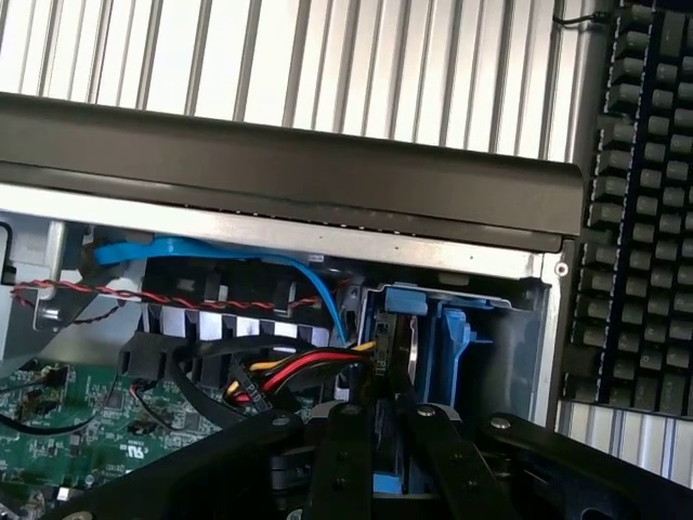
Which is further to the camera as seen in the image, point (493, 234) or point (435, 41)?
point (435, 41)

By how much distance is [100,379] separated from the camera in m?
0.312

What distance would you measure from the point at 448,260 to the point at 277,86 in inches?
9.87

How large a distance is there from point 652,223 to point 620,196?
30mm

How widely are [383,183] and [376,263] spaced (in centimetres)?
3.2

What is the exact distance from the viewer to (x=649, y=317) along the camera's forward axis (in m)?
0.295

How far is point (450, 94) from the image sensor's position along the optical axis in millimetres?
339

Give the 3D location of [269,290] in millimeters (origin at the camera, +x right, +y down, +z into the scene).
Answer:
(-40, 14, 223)

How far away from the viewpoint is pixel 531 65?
0.339 m

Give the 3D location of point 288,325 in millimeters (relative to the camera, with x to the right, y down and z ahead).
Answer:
(-31, 32, 227)

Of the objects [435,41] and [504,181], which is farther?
[435,41]

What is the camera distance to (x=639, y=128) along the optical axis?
300 mm

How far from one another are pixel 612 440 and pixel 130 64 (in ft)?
1.586

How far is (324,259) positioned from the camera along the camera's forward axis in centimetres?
18.5

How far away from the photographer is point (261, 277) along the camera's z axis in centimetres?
22.4

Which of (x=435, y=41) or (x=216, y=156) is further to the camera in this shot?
(x=435, y=41)

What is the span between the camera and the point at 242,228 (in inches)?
6.27
